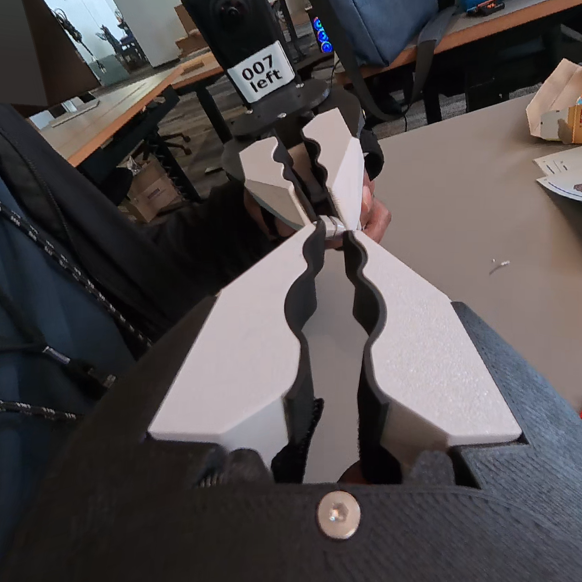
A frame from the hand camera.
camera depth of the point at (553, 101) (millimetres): 403
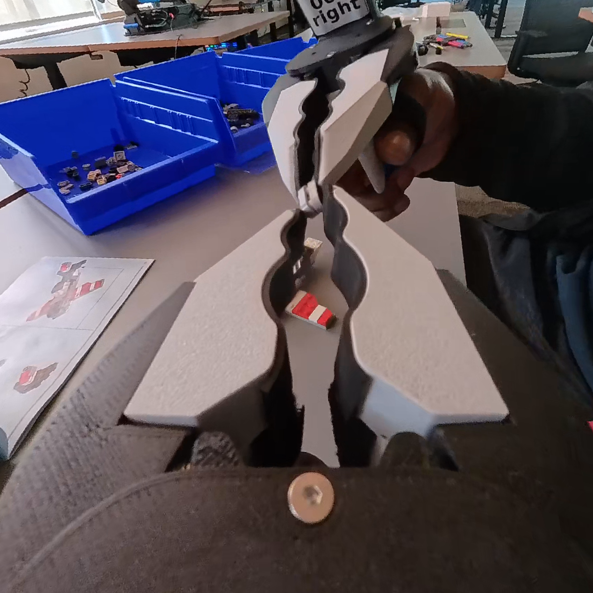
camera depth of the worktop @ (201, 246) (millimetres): 400
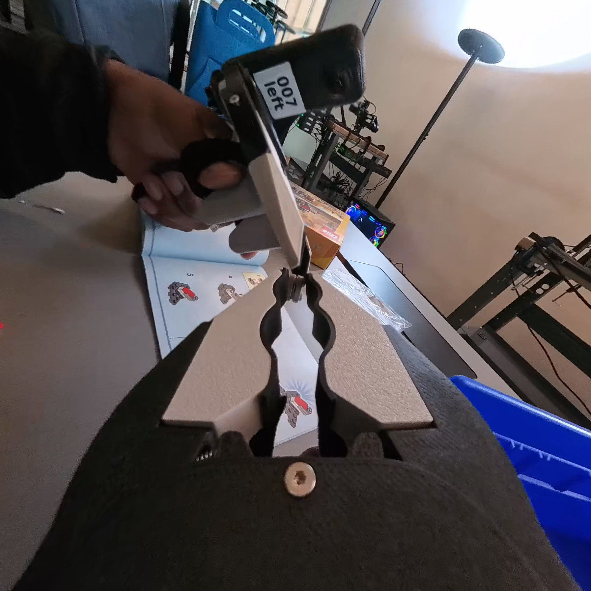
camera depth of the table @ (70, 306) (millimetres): 183
